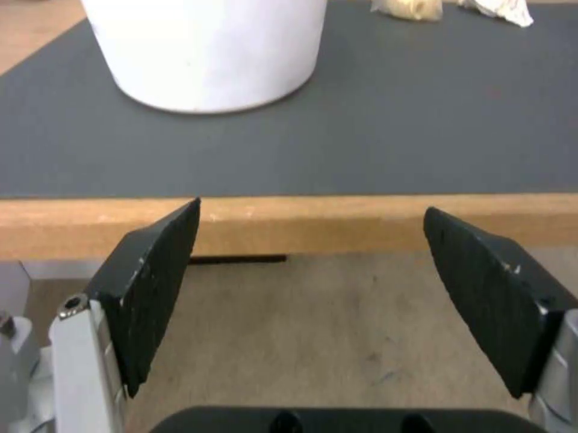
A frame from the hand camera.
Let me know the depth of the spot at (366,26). ~37.2 cm
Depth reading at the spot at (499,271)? ~8.5 cm
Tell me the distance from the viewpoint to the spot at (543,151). ~20.2 cm
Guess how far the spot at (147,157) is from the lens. ~18.4 cm
